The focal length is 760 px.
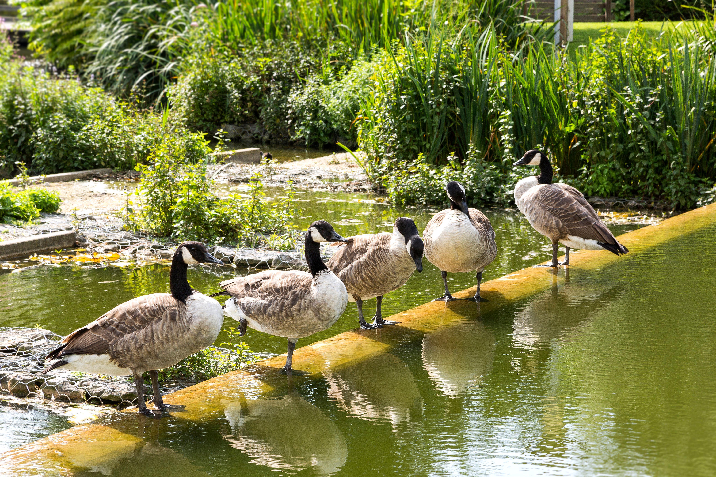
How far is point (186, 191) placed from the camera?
9288mm

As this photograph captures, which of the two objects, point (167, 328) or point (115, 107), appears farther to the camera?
point (115, 107)

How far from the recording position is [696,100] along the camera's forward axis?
10361 millimetres

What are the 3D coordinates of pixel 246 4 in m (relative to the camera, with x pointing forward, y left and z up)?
(18.97, 2.77, 5.82)

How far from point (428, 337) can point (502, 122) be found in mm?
6973

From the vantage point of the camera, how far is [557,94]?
11259 mm

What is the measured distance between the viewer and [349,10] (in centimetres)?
1769

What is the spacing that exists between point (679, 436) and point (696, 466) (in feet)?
0.92

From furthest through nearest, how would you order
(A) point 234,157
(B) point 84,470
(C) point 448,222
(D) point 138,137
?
1. (A) point 234,157
2. (D) point 138,137
3. (C) point 448,222
4. (B) point 84,470

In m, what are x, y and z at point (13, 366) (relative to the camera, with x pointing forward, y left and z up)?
(5.47, 2.45, -0.91)

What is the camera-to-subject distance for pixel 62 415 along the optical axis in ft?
16.2

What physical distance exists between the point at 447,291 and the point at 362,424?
7.50 ft

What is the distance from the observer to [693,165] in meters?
10.9

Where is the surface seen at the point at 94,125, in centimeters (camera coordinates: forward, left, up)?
(1382, 474, 205)

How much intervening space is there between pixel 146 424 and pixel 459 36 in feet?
31.7

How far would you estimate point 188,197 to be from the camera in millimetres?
9194

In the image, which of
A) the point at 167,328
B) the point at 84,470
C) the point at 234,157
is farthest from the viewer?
the point at 234,157

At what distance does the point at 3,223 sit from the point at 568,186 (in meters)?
6.92

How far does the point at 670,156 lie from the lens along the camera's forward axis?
421 inches

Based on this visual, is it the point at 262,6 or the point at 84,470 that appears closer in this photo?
the point at 84,470

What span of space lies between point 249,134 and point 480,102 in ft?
27.8

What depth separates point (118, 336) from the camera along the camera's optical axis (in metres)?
4.16

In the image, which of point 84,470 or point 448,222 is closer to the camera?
point 84,470
